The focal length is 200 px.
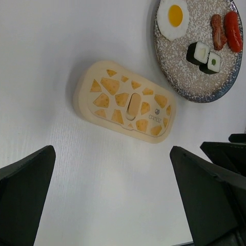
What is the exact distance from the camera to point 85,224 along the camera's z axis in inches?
14.27

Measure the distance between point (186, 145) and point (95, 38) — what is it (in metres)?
0.304

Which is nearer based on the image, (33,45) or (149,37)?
(33,45)

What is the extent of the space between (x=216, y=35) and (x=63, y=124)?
398 mm

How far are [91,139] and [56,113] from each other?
77 millimetres

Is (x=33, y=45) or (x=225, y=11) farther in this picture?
(x=225, y=11)

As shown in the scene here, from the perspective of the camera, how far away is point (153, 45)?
40.5 centimetres

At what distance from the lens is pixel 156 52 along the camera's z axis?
38.2 cm

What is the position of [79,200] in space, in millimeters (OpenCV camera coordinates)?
(-79, 138, 353)

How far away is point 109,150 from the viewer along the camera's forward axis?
37.4 centimetres

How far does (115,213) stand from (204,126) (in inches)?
11.42

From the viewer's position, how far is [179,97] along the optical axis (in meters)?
0.445

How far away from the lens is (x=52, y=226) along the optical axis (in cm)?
33.5

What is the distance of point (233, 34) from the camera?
1.549 feet

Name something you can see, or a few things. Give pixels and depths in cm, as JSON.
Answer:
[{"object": "plate", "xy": [193, 97], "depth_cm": 44.3}]

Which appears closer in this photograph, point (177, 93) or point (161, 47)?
point (161, 47)

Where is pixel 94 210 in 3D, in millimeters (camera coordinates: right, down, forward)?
(-54, 164, 368)

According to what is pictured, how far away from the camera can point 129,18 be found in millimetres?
374
